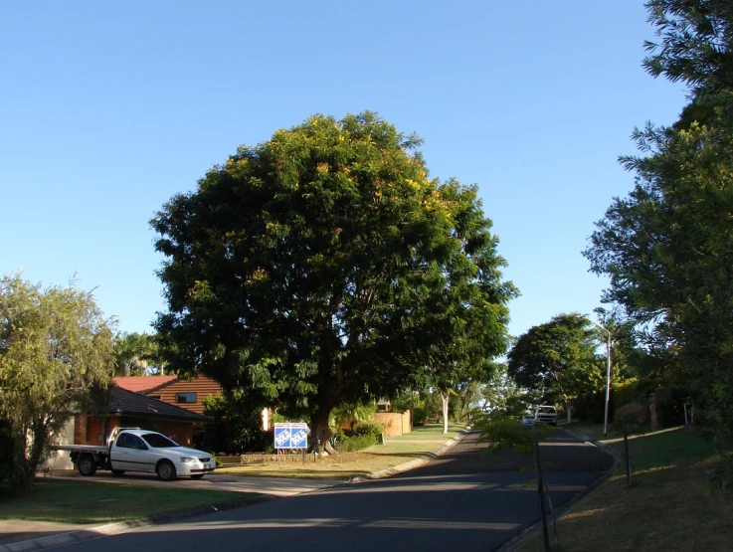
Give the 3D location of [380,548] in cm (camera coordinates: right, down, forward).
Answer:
(22, 426, 1078)

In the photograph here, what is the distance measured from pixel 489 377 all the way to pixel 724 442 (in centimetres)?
2667

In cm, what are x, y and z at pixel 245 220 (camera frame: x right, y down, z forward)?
(-495, -227, 2816)

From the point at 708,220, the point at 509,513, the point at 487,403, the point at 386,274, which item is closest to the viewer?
the point at 708,220

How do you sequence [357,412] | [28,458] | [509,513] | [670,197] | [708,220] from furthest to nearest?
[357,412] → [28,458] → [509,513] → [670,197] → [708,220]

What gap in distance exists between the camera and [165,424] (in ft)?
112

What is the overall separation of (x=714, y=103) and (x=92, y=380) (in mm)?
18174

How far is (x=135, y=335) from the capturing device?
75812 mm

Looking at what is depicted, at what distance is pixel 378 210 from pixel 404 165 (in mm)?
2212

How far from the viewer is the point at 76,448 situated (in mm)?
25375

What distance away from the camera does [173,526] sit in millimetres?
14109

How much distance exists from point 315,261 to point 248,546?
15.6 meters

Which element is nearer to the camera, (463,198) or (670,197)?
(670,197)

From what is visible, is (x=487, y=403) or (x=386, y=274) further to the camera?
(x=386, y=274)

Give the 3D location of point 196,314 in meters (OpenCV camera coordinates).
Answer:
(-6.33, 1.44, 25.67)

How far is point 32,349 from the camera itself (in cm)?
1825

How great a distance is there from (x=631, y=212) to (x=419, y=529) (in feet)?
25.7

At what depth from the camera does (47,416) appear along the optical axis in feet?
64.1

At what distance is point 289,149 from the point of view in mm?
26703

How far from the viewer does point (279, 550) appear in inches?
420

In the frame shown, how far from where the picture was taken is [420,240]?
25.3 m

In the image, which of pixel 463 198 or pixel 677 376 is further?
pixel 463 198

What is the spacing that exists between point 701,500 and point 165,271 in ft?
73.5
